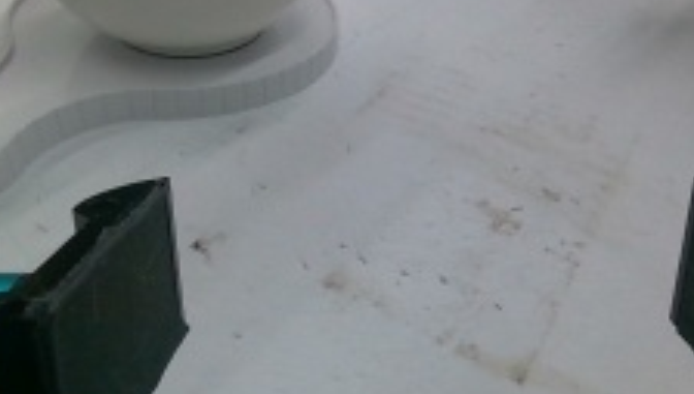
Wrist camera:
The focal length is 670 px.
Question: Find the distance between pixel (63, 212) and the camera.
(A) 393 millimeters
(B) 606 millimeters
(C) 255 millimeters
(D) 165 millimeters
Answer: C

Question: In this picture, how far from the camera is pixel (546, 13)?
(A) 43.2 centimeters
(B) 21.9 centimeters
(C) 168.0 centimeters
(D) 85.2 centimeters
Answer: A

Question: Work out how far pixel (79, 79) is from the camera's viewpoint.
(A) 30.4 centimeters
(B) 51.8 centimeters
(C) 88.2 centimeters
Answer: A

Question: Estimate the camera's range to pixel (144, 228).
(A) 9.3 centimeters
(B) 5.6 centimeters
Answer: A

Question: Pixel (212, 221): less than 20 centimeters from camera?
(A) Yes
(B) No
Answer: B

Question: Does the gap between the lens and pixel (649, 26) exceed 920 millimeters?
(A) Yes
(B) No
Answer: B

